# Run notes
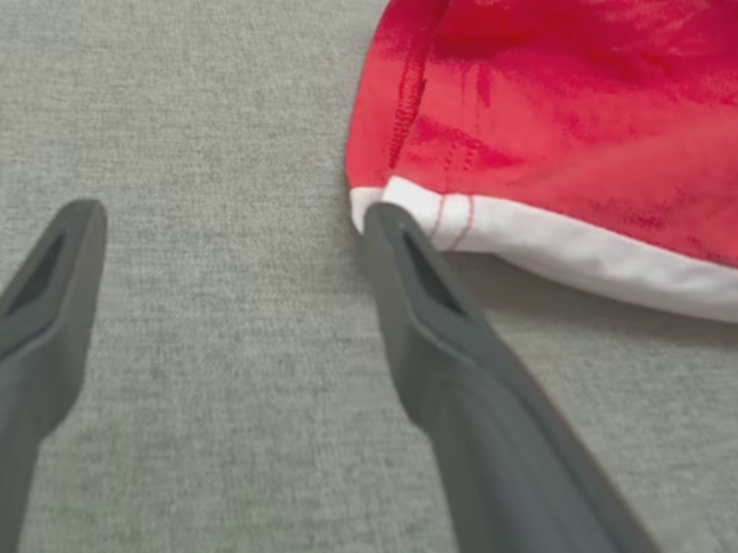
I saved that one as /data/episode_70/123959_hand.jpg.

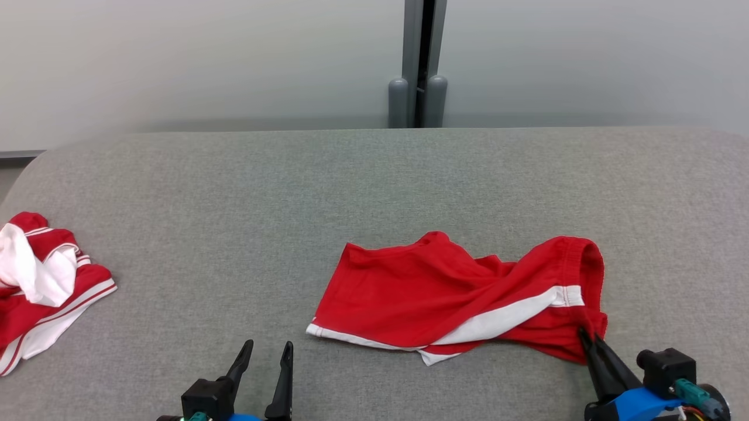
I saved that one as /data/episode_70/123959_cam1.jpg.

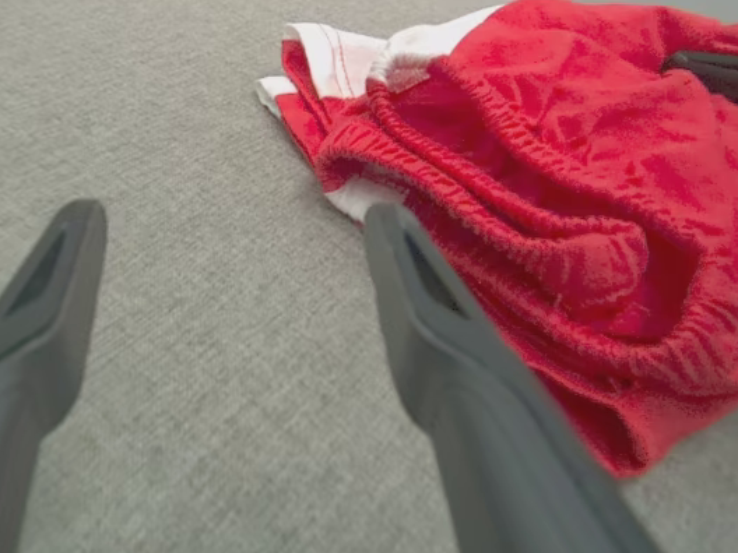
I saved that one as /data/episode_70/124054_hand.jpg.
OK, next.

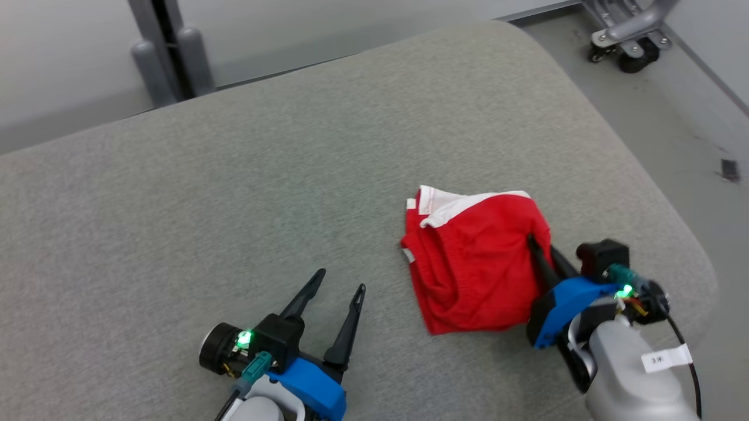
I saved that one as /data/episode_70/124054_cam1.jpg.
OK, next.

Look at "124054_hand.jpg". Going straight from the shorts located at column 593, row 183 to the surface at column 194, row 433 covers 11.3 cm.
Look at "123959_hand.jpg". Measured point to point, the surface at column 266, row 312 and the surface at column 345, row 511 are 4.3 cm apart.
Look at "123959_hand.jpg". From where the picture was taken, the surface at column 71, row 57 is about 17.9 cm away.
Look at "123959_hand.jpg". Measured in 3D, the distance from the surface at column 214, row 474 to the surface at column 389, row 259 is 6.1 cm.
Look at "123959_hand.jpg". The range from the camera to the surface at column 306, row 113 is 19.0 cm.
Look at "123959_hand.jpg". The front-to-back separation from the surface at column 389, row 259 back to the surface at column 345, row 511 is 4.0 cm.
